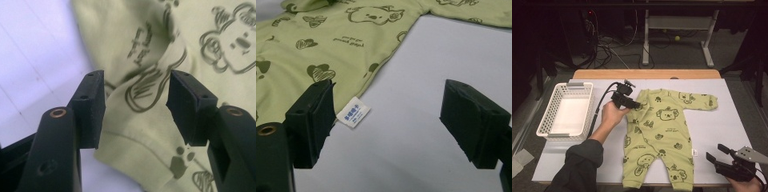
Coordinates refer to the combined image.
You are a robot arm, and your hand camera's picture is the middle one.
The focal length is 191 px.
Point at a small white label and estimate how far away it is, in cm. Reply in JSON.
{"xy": [354, 112], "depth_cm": 16.7}
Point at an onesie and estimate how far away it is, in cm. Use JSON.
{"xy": [319, 48], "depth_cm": 24.7}
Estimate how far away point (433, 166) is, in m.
0.130
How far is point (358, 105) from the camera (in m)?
0.171
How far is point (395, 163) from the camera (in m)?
0.134
